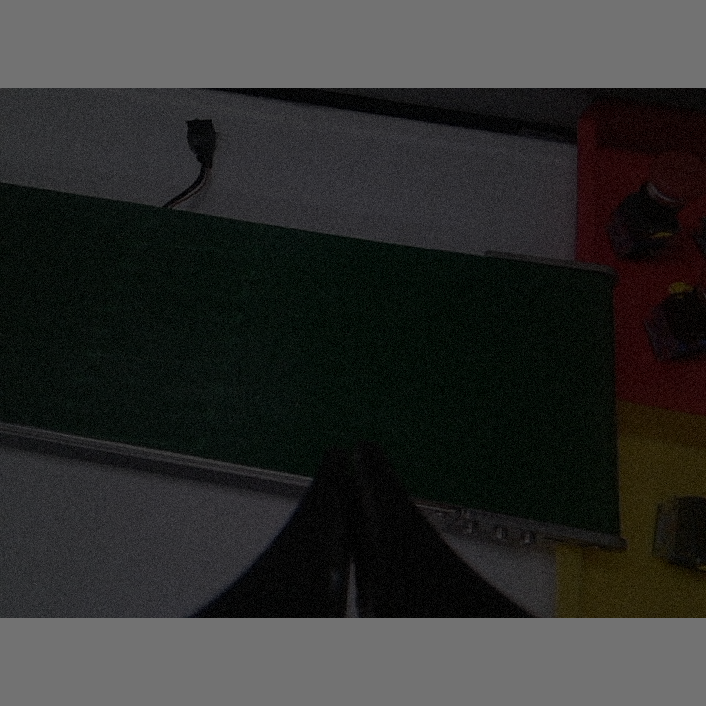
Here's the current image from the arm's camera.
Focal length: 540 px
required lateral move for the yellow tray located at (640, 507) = right
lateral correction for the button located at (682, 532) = right
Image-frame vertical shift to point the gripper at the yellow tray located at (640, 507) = down
